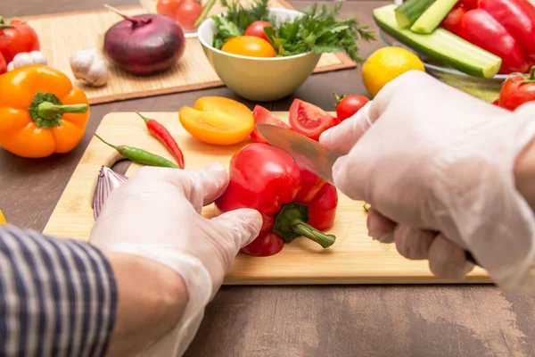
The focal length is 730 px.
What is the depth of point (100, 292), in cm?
43.1
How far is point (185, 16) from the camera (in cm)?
94.5
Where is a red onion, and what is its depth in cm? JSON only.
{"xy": [144, 43], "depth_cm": 81.0}
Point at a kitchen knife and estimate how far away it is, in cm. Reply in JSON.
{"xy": [309, 155], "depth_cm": 58.1}
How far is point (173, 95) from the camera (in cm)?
81.2
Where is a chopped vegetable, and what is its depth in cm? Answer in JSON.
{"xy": [440, 46], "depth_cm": 79.4}
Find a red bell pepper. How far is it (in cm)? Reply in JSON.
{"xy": [279, 198], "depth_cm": 59.6}
